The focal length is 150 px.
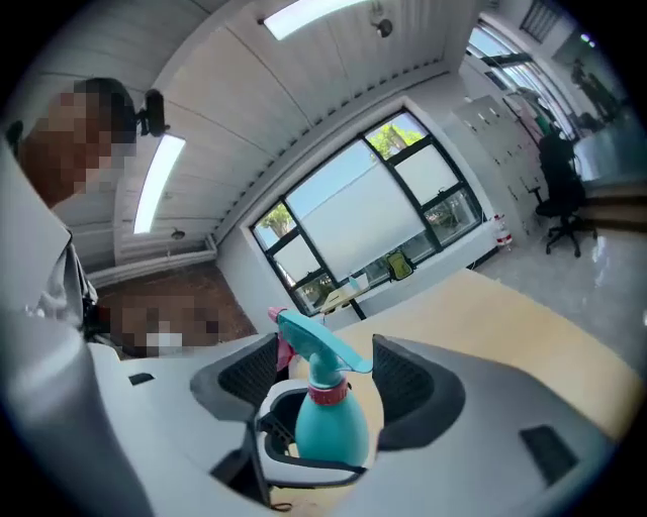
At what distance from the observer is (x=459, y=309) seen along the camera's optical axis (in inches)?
17.09

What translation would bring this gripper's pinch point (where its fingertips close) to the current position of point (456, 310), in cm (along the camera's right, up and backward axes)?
(49.9, -12.8, -33.4)

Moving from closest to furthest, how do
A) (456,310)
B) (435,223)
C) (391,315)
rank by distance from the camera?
(456,310), (391,315), (435,223)

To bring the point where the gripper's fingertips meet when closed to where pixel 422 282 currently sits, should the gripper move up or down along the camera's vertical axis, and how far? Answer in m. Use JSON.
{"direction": "down", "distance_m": 0.230}

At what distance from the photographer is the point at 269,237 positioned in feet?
9.136

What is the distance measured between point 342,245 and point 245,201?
69.88 inches

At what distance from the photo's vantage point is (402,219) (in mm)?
2058

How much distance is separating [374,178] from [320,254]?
146.9 cm

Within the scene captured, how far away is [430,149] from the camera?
1.693 meters

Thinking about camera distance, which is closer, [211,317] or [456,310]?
[456,310]

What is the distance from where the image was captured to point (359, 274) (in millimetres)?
2392

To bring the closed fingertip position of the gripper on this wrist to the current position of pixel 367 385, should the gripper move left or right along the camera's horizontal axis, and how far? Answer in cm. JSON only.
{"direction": "right", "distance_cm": 15.4}

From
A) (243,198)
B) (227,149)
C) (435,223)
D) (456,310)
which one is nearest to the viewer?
(456,310)

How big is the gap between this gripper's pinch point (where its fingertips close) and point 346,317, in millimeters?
2298

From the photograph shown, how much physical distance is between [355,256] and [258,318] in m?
2.215

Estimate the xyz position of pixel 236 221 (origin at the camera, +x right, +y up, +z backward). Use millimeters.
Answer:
(-1551, 712, -2502)

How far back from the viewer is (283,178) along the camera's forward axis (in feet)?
7.014

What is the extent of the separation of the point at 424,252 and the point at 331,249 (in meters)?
1.447

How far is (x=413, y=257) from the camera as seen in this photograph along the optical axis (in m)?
2.117

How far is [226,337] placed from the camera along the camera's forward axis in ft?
7.599

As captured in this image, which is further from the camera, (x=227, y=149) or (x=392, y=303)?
(x=392, y=303)

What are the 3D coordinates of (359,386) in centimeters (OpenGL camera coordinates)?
(12.4, -41.8, -41.9)

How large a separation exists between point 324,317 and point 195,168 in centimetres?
267.3

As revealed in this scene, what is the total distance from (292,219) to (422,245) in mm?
2111

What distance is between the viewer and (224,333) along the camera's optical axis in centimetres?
232.3

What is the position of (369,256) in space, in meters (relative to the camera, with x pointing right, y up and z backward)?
(0.729, 0.063, -2.302)

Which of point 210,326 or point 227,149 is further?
point 210,326
